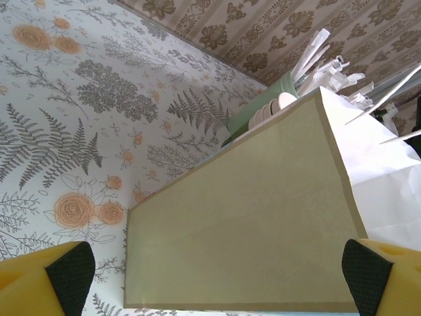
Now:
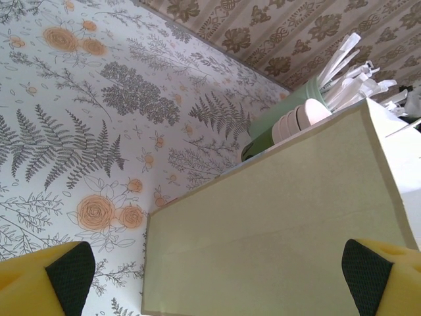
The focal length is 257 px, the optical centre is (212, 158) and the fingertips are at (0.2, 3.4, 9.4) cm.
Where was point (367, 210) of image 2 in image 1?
[321, 189]
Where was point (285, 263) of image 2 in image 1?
[253, 245]
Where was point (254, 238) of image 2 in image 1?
[226, 224]
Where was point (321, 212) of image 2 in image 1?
[283, 195]
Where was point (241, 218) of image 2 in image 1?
[213, 206]
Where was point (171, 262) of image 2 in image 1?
[150, 254]
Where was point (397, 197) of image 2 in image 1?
[345, 175]
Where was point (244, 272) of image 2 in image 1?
[217, 257]
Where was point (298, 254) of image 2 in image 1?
[264, 235]
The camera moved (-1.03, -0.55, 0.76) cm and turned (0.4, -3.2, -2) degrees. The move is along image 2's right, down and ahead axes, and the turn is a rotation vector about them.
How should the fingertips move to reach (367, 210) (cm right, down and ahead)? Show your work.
Same point in image 1: (321, 189)
Lens distortion: small
Without the rotation = (321, 189) rotated by (-0.4, 3.2, 2) degrees = (337, 196)
Parallax in x = 337 - 367 = -30 px
Pixels from centre = 337 - 212 = 125 px
Depth = (focal length * move right - pixels from centre * move ahead) / parallax = (257 * (-1.03) - 125 * 0.76) / (-30) = (-264.71 - 95) / (-30) = -359.71 / (-30) = 12.0 cm
Right of the camera = (x - centre x) * depth / focal length = (367 - 212) * 12.0 / 257 = 7.2 cm
Down from the camera = (y - centre y) * depth / focal length = (210 - 158) * 12.0 / 257 = 2.4 cm
Offset = (right, down, depth) - fingertips = (7.2, 2.4, 12.0) - (0.2, 3.4, 9.4) = (7.0, -1.0, 2.6) cm
Would closing now pinch that exact spot? no
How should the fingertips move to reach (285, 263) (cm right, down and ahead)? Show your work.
Same point in image 1: (253, 245)
Lens distortion: small
Without the rotation = (253, 245) rotated by (-0.4, 3.2, 2) degrees = (265, 250)
Parallax in x = 265 - 285 = -20 px
Pixels from centre = 265 - 212 = 53 px
Depth = (focal length * move right - pixels from centre * move ahead) / parallax = (257 * (-1.03) - 53 * 0.76) / (-20) = (-264.71 - 40.28) / (-20) = -304.99 / (-20) = 15.2 cm
Right of the camera = (x - centre x) * depth / focal length = (285 - 212) * 15.2 / 257 = 4.3 cm
Down from the camera = (y - centre y) * depth / focal length = (263 - 158) * 15.2 / 257 = 6.2 cm
Offset = (right, down, depth) - fingertips = (4.3, 6.2, 15.2) - (0.2, 3.4, 9.4) = (4.1, 2.8, 5.8) cm
Would closing now pinch that exact spot? no
